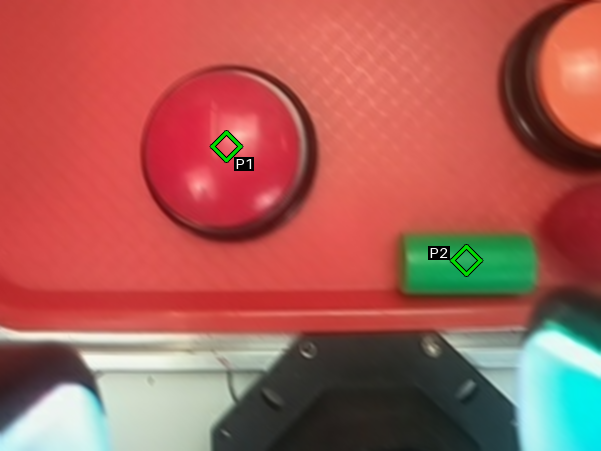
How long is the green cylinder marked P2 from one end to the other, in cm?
6.4
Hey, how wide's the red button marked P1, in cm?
8.1
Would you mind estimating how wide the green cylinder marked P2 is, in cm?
2.8
